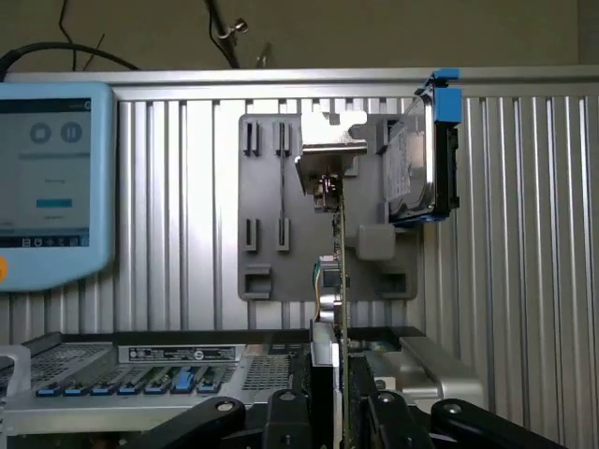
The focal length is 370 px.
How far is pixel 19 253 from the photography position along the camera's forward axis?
390 mm

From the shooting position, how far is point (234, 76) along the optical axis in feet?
1.45

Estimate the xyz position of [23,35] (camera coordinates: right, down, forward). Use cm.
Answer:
(-99.0, -69.8, 131.3)

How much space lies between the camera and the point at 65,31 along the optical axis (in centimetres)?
130.5

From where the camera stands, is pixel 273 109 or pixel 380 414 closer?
pixel 380 414

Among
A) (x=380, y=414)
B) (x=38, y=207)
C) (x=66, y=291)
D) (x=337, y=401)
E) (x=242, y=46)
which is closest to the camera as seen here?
(x=380, y=414)

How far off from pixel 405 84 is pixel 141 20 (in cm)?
125.3

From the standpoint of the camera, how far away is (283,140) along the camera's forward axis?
0.41m

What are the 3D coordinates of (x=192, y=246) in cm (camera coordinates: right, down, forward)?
(-12.4, 2.1, 43.1)

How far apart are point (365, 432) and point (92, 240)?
0.37 metres

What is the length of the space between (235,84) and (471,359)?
17.00 inches

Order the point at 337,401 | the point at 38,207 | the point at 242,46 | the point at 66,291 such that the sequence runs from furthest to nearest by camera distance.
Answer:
the point at 242,46
the point at 66,291
the point at 38,207
the point at 337,401

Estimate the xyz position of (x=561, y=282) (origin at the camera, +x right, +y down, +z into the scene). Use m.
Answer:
(0.313, 0.065, 0.434)

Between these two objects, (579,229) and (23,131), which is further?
(579,229)

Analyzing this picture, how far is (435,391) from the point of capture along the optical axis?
10.49 inches

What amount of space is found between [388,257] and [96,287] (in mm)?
340

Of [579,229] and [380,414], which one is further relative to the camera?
[579,229]

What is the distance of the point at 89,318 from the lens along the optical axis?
1.394 feet

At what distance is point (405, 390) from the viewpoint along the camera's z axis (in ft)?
0.88

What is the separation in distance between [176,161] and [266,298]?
0.19 m

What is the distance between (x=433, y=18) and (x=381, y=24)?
19.2 cm

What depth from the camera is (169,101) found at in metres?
0.44

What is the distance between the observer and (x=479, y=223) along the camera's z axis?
0.43 metres
